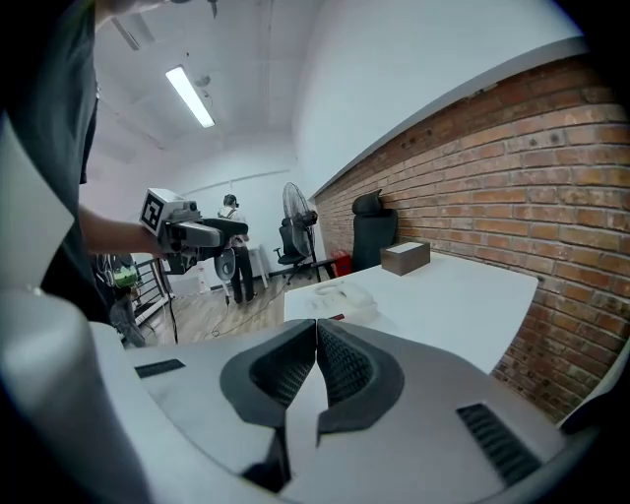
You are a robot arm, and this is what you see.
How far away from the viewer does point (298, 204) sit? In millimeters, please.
It's roughly 1485 millimeters from the lens.
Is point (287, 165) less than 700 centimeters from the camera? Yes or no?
yes
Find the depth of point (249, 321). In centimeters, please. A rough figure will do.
It's 172 centimeters away.
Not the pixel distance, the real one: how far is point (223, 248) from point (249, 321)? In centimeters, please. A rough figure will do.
About 183 centimeters.
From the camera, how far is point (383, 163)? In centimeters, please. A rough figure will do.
95 centimeters.
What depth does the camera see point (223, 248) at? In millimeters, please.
Roughly 306 millimeters from the viewpoint.
